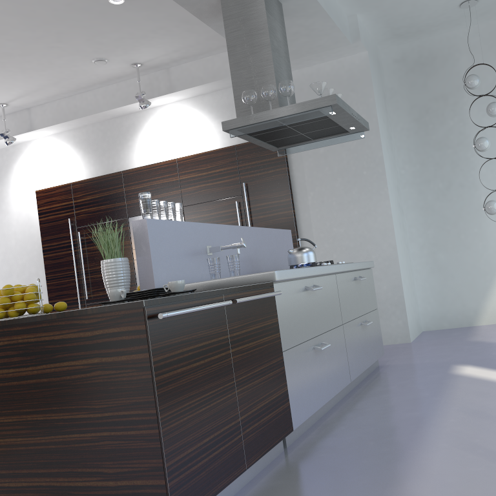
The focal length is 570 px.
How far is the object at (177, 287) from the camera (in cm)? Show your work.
Endpoints: (165, 292), (196, 289)
Physical size ≈ 14.7 cm
Size in pixels = sqrt((196 - 165)^2 + (292 - 289)^2) = 31 px
Distance = focal length * physical size / size in pixels = 570 * 14.7 / 31 = 270.3 cm
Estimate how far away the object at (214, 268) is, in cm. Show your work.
Endpoints: (212, 257), (214, 279)
Physical size ≈ 12.5 cm
Size in pixels = sqrt((214 - 212)^2 + (279 - 257)^2) = 22 px
Distance = focal length * physical size / size in pixels = 570 * 12.5 / 22 = 323.9 cm
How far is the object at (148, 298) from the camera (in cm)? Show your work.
Endpoints: (131, 299), (163, 295)
Physical size ≈ 16.0 cm
Size in pixels = sqrt((163 - 131)^2 + (299 - 295)^2) = 32 px
Distance = focal length * physical size / size in pixels = 570 * 16.0 / 32 = 285.0 cm
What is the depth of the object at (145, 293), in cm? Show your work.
Endpoints: (125, 298), (170, 292)
Physical size ≈ 22.6 cm
Size in pixels = sqrt((170 - 125)^2 + (298 - 292)^2) = 45 px
Distance = focal length * physical size / size in pixels = 570 * 22.6 / 45 = 286.3 cm
